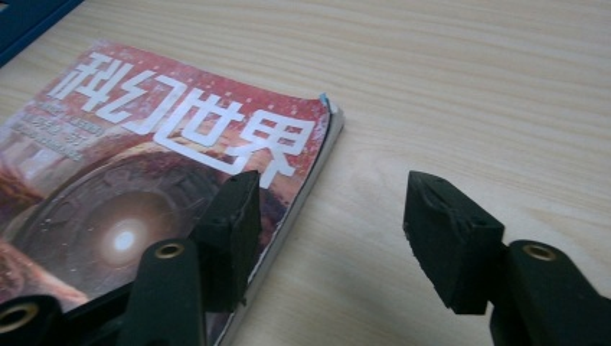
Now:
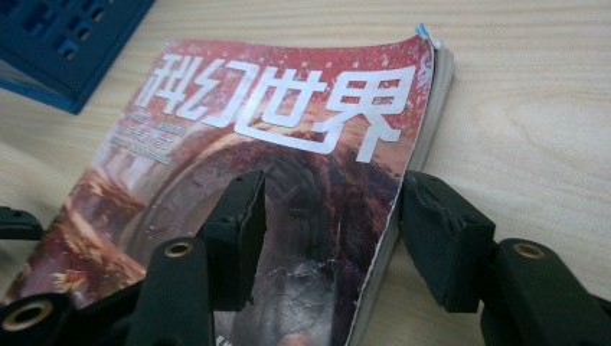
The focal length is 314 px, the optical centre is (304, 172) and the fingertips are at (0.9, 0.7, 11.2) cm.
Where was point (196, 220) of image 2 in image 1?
[100, 218]
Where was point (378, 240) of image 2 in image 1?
[263, 250]
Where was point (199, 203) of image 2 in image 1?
[106, 202]
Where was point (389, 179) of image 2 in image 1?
[280, 204]
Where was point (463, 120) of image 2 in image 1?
[343, 162]
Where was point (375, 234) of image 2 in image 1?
[261, 246]
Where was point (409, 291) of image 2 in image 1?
[281, 293]
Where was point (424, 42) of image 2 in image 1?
[323, 107]
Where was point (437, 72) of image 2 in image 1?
[329, 130]
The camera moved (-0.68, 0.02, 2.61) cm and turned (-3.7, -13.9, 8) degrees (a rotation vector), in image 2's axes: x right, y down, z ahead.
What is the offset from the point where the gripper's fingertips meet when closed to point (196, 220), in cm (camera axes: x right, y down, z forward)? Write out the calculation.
Same point in image 1: (100, 218)
Lens distortion: small
With the camera's turn undone = (100, 218) rotated by (3.7, 13.9, -8) degrees = (202, 213)
Parallax in y = 213 - 220 = -7 px, too small to triangulate
Estimated depth ≈ 13.7 cm
Right of the camera = (x - centre x) · depth / focal length = (196 - 304) · 13.7 / 314 = -4.7 cm
Down from the camera = (y - centre y) · depth / focal length = (220 - 172) · 13.7 / 314 = 2.1 cm
Offset = (right, down, depth) - fingertips = (-4.7, 2.1, 13.7) - (0.9, 0.7, 11.2) = (-5.6, 1.4, 2.5) cm
Between the fingers? no
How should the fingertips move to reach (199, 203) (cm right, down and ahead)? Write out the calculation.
Same point in image 1: (106, 202)
Lens distortion: small
With the camera's turn undone = (106, 202) rotated by (3.7, 13.9, -8) degrees = (204, 199)
Parallax in x = 204 - 199 = 5 px, too small to triangulate
Estimated depth ≈ 14.6 cm
Right of the camera = (x - centre x) · depth / focal length = (199 - 304) · 14.6 / 314 = -4.9 cm
Down from the camera = (y - centre y) · depth / focal length = (203 - 172) · 14.6 / 314 = 1.4 cm
Offset = (right, down, depth) - fingertips = (-4.9, 1.4, 14.6) - (0.9, 0.7, 11.2) = (-5.8, 0.7, 3.4) cm
Between the fingers? no
